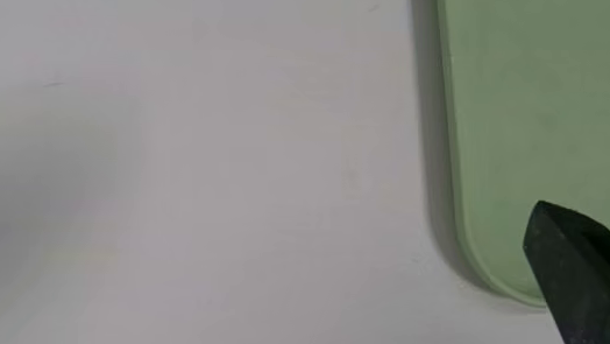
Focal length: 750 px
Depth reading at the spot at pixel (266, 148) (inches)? 11.2 in
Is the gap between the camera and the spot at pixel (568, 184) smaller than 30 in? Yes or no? yes
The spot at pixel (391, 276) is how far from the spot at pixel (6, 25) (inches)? 6.8 in
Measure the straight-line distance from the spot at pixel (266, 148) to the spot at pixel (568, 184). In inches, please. 4.6 in
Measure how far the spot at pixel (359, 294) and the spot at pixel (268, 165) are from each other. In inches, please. 2.3 in
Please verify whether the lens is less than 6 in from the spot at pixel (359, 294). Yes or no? no
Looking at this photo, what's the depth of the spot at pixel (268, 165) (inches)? 11.2 in
